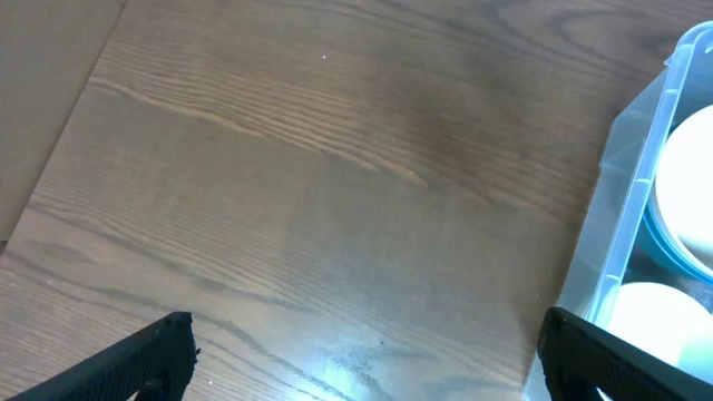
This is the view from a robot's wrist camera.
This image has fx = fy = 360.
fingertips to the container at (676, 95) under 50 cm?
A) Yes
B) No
A) Yes
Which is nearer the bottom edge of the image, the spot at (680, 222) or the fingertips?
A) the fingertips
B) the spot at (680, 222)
A) the fingertips
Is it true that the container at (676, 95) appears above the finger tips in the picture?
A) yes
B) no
A) yes
